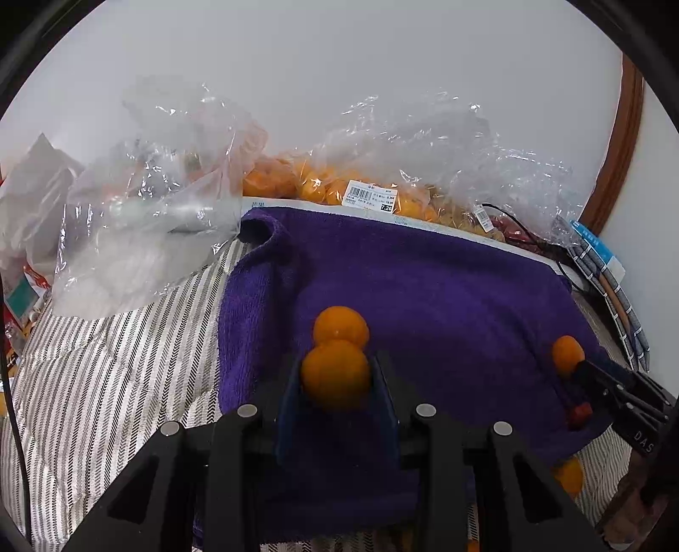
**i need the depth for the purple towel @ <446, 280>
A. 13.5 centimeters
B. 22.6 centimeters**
B

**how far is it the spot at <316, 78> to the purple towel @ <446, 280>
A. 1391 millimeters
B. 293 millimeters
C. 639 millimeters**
B

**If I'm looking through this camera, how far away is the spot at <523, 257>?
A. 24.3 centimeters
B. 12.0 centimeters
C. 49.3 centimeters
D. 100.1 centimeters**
A

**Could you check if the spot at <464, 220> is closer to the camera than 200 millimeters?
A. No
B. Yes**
A

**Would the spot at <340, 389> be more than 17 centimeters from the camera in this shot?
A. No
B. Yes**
A

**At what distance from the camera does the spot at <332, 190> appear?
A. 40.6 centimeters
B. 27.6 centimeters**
B

